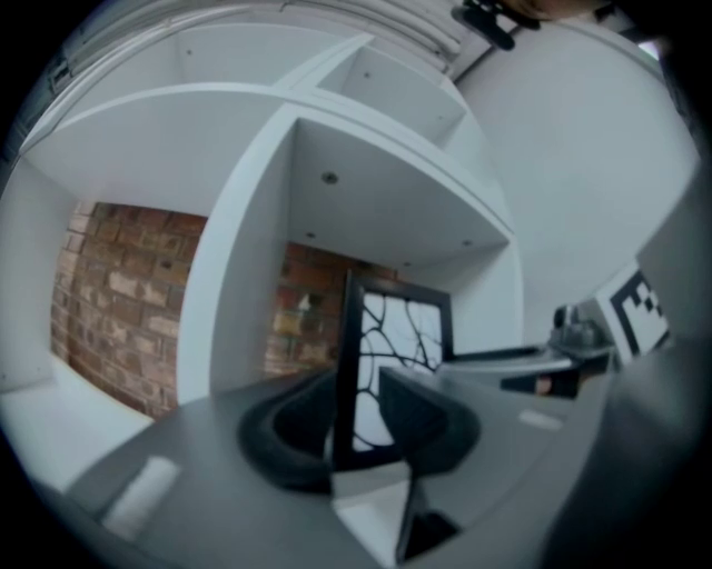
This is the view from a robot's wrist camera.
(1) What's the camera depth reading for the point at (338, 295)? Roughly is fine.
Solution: 0.39 m
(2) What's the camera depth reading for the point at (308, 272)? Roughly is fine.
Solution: 0.37 m
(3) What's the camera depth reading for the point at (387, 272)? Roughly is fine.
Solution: 0.44 m
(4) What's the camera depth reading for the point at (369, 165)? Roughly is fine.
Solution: 0.11 m
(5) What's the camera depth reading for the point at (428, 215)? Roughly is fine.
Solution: 0.16 m
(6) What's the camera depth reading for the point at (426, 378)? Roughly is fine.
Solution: 0.08 m
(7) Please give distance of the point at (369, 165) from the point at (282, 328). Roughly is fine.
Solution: 0.34 m
